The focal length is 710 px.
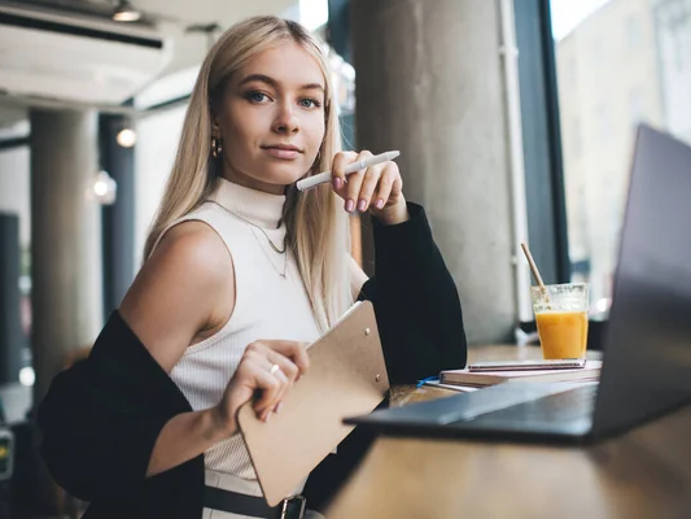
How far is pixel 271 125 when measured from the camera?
50.2 inches

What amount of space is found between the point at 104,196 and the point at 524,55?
4436 mm

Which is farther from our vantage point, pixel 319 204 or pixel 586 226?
pixel 586 226

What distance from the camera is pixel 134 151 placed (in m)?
7.03

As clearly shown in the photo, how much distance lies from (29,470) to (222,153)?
5.43 meters

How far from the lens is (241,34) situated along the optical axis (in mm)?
1315

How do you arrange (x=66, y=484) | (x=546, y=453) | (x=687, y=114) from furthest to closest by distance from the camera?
1. (x=687, y=114)
2. (x=66, y=484)
3. (x=546, y=453)

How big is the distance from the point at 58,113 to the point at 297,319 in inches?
227

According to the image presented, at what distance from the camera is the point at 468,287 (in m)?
2.40

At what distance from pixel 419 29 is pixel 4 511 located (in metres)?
4.62

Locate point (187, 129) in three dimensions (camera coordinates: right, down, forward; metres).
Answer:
(-0.30, -0.25, 1.35)

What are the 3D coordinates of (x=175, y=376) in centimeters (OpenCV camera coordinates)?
(-27, 19, 112)

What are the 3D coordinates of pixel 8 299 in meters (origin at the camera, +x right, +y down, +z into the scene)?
(-3.92, 0.46, 8.27)

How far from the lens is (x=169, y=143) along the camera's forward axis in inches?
260

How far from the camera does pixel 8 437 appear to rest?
5.14 metres

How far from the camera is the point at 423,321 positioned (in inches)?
55.4

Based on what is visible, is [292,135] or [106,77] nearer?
[292,135]

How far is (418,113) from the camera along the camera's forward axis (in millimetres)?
2385

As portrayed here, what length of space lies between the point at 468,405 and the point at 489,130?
1.84 meters

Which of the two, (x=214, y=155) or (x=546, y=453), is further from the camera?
(x=214, y=155)

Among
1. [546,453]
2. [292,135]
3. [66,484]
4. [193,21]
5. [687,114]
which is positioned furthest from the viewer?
[193,21]

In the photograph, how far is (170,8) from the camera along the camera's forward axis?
15.5 feet

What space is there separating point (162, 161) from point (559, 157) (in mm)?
5188
